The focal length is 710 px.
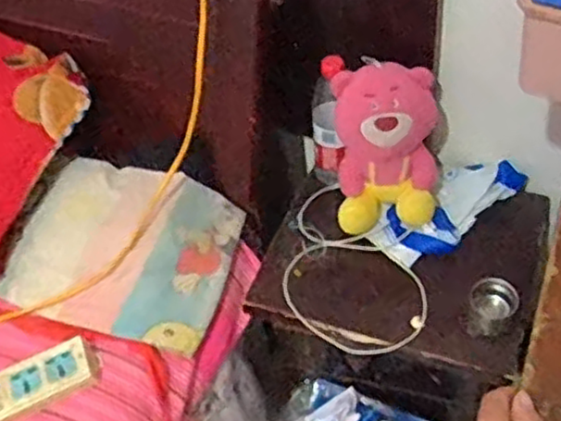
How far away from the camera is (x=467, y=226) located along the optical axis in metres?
1.04

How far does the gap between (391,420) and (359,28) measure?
0.57 m

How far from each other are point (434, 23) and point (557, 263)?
454mm

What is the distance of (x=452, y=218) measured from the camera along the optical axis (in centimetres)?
105.8

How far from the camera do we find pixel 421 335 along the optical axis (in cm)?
95.1

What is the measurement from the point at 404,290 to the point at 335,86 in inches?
11.96

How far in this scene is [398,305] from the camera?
988mm

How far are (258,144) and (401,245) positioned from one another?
26.9cm

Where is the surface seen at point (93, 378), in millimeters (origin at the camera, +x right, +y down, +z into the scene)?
(-229, 209, 955)

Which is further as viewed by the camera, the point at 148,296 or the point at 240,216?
the point at 240,216

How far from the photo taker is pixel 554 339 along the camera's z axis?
525 millimetres

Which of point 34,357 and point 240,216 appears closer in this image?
point 34,357

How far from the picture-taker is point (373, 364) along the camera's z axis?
1085mm

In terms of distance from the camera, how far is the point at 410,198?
103.8 centimetres

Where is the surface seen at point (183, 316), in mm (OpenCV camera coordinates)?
(-126, 142, 1001)

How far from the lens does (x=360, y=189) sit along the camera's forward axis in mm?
1064

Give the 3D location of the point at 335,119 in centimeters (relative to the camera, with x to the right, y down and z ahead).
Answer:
(8.1, -13.1, 101.6)

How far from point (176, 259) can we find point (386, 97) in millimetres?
366

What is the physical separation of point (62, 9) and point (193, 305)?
510 millimetres

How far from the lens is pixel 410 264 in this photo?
102.7cm
